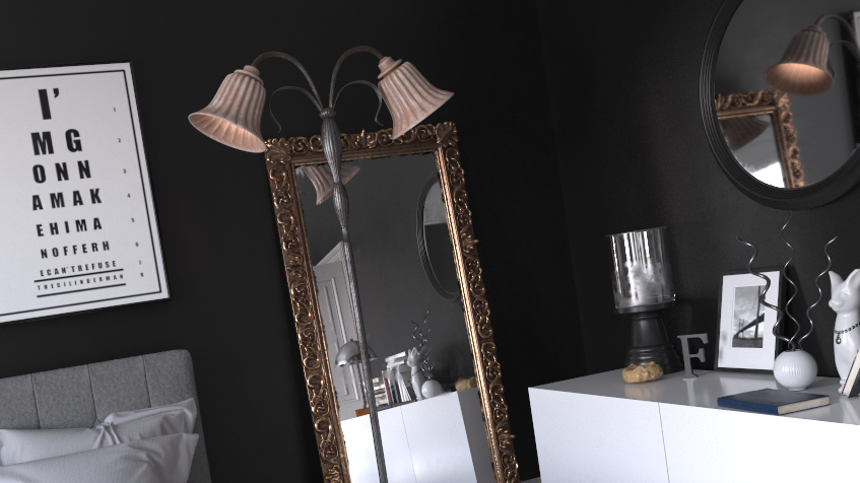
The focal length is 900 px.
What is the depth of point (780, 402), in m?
2.819
